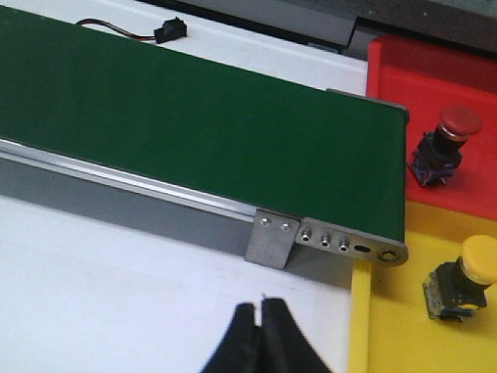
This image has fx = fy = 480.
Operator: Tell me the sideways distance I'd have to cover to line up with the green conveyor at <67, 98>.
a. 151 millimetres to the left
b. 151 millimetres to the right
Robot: a. 151 millimetres to the left
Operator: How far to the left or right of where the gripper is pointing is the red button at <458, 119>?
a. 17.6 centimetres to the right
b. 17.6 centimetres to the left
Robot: a. 17.6 centimetres to the right
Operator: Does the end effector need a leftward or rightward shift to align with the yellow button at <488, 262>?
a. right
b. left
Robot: a. right
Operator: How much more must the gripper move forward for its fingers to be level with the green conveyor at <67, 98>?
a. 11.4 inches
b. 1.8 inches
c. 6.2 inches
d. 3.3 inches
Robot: a. 11.4 inches
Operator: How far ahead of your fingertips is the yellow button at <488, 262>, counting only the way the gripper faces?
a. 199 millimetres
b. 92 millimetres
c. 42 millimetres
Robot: a. 199 millimetres
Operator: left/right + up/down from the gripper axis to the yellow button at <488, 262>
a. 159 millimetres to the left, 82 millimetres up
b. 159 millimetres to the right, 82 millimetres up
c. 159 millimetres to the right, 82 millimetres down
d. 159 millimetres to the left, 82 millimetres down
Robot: c. 159 millimetres to the right, 82 millimetres down
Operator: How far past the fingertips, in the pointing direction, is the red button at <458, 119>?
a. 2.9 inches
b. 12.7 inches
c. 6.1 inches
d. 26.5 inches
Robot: b. 12.7 inches
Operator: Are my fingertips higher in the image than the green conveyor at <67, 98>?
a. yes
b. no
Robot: b. no
